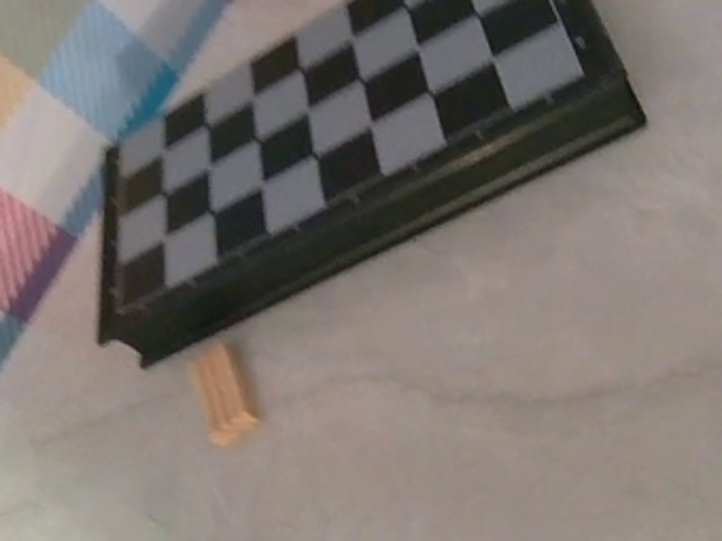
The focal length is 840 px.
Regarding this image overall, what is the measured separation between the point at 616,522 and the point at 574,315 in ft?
0.351

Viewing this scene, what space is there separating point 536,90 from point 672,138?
0.247 ft

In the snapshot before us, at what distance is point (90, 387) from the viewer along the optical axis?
586 mm

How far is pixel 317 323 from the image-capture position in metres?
0.505

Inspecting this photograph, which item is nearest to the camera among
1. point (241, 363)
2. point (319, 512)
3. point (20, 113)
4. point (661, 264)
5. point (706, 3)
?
point (661, 264)

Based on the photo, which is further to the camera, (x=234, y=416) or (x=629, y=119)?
(x=234, y=416)

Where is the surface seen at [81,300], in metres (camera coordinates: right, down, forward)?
(-0.214, 0.023, 0.640)

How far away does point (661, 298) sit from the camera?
15.71 inches

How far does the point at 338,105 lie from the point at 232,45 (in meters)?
0.215

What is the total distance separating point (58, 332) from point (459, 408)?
1.154 ft

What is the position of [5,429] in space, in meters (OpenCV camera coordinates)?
(-0.265, 0.119, 0.615)

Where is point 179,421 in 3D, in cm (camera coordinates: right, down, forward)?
(-11.5, 9.6, 52.6)

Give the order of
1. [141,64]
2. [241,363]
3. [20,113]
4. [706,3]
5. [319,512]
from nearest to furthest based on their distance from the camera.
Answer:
[319,512], [706,3], [241,363], [20,113], [141,64]

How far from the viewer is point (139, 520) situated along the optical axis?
504mm

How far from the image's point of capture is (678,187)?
42.3 cm

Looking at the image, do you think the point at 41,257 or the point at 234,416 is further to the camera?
the point at 41,257

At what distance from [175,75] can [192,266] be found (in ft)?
1.048

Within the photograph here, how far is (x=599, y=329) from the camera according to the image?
0.407 meters

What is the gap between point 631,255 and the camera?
0.418 meters

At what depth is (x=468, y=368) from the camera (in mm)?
436

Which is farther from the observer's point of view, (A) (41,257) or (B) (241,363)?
(A) (41,257)

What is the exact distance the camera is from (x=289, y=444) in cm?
47.2

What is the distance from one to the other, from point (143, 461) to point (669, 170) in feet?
1.171
